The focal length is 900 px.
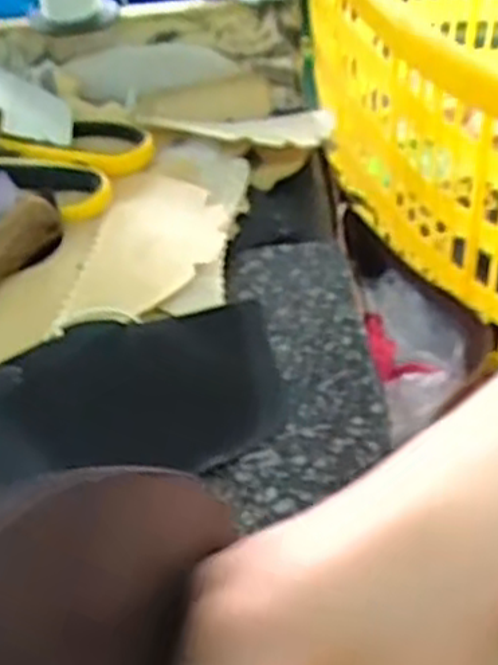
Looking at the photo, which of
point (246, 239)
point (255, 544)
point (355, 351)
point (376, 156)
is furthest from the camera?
point (376, 156)

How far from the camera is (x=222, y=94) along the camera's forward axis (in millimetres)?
646

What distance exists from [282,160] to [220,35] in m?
0.109

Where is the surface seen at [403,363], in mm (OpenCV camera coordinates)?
(99, 20, 578)

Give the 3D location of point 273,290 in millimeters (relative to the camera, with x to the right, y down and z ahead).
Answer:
(13, -23, 490)

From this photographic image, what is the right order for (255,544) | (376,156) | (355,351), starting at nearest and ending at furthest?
(255,544)
(355,351)
(376,156)

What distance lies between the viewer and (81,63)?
0.606 meters

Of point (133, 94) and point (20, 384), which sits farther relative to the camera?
point (133, 94)

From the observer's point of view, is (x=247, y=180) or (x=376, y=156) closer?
(x=247, y=180)

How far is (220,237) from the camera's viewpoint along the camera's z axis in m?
0.479

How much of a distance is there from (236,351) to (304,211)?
0.142 metres

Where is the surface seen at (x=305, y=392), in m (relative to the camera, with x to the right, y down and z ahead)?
(0.027, 0.029, 0.434)

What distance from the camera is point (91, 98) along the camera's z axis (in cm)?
61.0

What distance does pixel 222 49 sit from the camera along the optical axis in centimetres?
62.5

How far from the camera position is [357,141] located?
2.424 feet

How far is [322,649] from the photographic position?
206 mm

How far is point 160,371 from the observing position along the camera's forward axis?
0.425m

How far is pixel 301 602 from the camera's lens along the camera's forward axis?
20.8 centimetres

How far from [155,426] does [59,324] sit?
7.2 cm

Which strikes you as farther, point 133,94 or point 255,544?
point 133,94

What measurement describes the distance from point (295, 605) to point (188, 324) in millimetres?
250

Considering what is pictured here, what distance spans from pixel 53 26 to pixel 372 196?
277 mm

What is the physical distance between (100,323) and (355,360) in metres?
0.126
